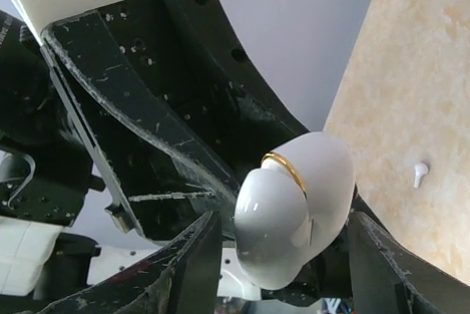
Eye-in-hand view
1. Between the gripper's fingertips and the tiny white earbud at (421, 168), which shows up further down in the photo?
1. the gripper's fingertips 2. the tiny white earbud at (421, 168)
1
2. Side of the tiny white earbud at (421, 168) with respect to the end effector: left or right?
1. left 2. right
2
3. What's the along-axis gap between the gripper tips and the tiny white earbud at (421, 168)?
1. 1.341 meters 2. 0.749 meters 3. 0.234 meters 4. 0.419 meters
3
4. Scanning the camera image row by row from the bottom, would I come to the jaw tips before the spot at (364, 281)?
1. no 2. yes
1
